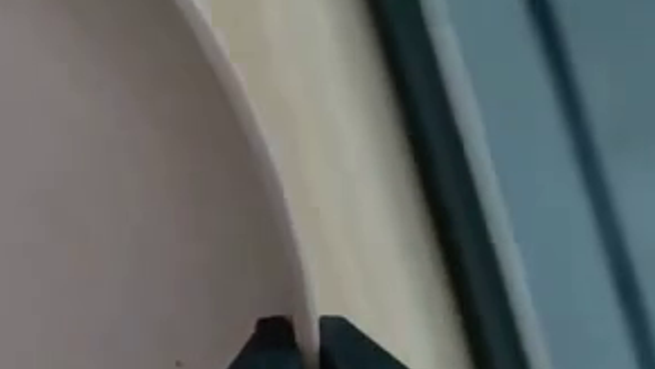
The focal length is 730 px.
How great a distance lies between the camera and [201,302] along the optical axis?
121mm

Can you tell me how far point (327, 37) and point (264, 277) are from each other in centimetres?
21.6

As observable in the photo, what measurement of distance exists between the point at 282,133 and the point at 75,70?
7.10 inches

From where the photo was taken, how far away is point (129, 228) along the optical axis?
4.81 inches

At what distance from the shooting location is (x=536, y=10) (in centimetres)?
163.8

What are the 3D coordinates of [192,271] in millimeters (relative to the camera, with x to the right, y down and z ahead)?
(-23, 15, 121)

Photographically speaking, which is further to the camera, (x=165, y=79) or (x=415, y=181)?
(x=415, y=181)

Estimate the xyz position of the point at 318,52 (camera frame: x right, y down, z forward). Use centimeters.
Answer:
(-0.5, -5.6, 31.6)

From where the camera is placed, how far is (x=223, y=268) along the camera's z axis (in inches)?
4.71

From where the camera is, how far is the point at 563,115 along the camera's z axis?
5.318 feet

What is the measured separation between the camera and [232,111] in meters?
0.115

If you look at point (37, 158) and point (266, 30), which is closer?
point (37, 158)

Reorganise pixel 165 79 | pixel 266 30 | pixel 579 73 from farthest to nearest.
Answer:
pixel 579 73 → pixel 266 30 → pixel 165 79

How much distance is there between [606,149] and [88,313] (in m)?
1.675

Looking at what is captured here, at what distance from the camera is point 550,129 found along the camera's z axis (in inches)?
62.79

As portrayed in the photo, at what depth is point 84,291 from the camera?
0.124 metres

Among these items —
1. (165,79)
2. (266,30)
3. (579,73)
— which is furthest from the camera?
(579,73)

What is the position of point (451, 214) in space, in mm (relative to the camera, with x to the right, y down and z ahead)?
(51, 13, 319)

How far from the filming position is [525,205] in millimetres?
1520

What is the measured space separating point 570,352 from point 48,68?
1.528 meters

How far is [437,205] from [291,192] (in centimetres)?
6.8

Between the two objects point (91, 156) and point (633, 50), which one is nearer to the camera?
point (91, 156)

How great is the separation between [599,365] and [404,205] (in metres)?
1.373
